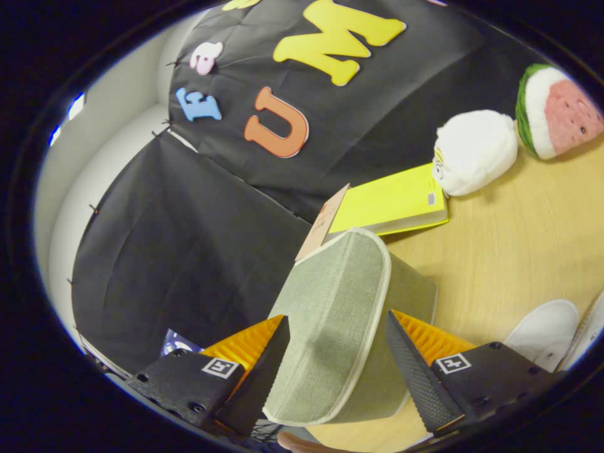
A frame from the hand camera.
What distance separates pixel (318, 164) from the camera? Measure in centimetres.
75.3 centimetres.

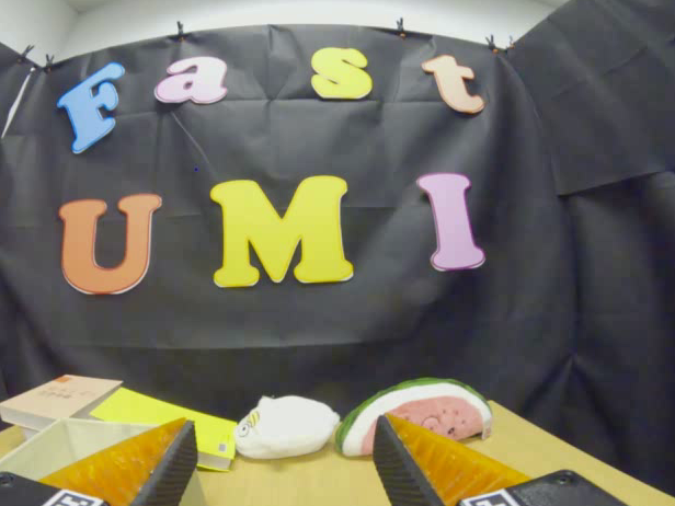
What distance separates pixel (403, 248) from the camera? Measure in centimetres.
89.9 centimetres.

